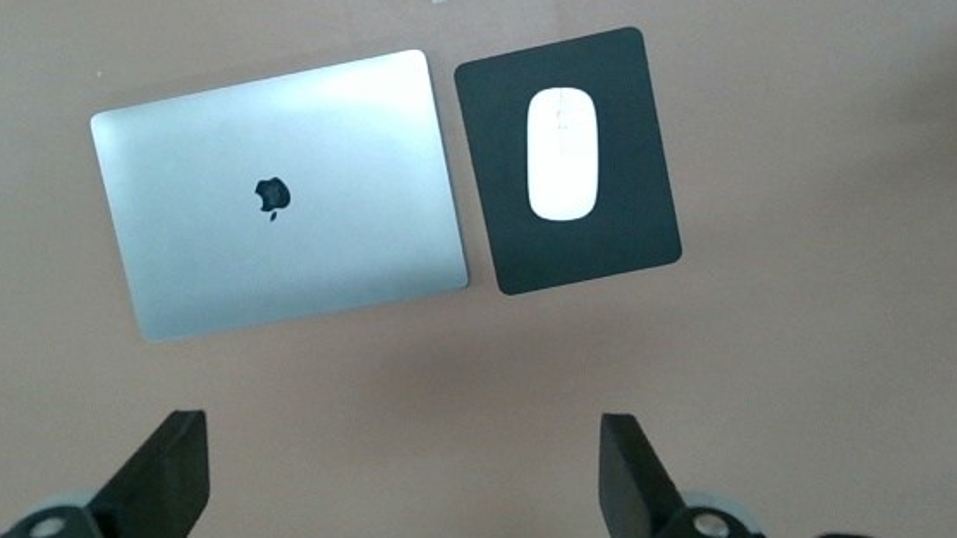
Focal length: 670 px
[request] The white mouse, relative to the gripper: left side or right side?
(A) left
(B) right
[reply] (B)
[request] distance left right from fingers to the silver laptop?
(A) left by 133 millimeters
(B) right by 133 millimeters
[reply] (A)
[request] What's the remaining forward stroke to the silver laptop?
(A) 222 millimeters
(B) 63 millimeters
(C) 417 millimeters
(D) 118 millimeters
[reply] (C)
